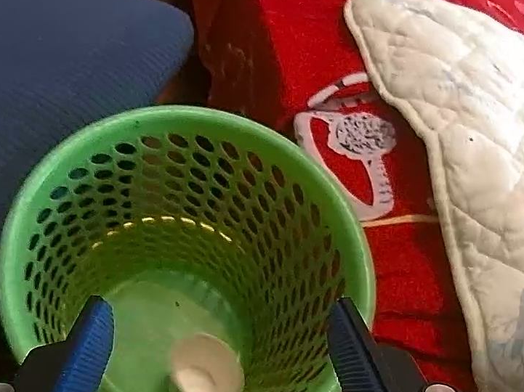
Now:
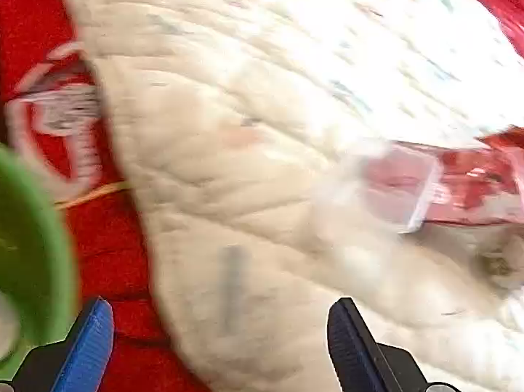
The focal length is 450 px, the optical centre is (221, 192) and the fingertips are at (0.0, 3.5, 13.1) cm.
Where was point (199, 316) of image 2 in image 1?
[498, 340]
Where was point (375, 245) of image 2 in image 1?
out of view
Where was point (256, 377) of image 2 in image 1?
out of view
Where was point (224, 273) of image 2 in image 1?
[521, 309]
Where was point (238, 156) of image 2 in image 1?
out of view
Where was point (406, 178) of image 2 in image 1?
out of view
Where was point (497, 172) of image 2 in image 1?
out of view
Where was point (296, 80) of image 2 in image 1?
out of view
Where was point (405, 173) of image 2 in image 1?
out of view
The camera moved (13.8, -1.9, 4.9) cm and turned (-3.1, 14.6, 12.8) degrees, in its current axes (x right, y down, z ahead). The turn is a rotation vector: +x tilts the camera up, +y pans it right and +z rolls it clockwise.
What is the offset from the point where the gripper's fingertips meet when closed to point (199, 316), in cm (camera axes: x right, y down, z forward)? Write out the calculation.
Match in image 1: (498, 340)
Lens distortion: too large to triangulate
Depth by eye ≈ 23.2 cm
Right of the camera ≈ -1.2 cm
Down from the camera ≈ 6.6 cm
Offset = (right, down, depth) − fingertips = (-1.2, 6.6, 23.2) − (0.0, 3.5, 13.1) = (-1.2, 3.1, 10.1) cm
Would the fingertips close on that exact spot? no
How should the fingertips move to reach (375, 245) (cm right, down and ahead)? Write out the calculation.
Match in image 1: out of view, so can't triangulate
Depth by eye ≈ 25.9 cm
Right of the camera ≈ 9.3 cm
Down from the camera ≈ 3.2 cm
Offset = (right, down, depth) − fingertips = (9.3, 3.2, 25.9) − (0.0, 3.5, 13.1) = (9.3, -0.3, 12.8) cm
Would the fingertips close on that exact spot? no
